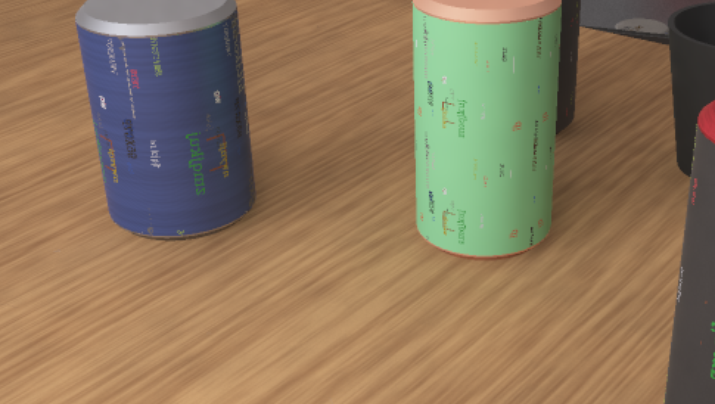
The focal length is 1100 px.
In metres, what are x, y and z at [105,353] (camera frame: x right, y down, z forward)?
(-0.105, 0.063, 0.465)

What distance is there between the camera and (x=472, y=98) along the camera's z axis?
476 millimetres

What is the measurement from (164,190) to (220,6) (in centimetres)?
9.0

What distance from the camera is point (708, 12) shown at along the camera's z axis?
0.593 m

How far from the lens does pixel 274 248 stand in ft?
1.759

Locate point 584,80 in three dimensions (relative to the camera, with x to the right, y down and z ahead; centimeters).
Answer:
(14.8, -8.0, 71.5)

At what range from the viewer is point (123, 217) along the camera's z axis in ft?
1.795

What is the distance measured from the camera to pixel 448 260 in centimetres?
51.9

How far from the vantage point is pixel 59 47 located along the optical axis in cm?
80.4

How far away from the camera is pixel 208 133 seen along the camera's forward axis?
0.524 metres

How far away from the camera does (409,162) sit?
61.5cm
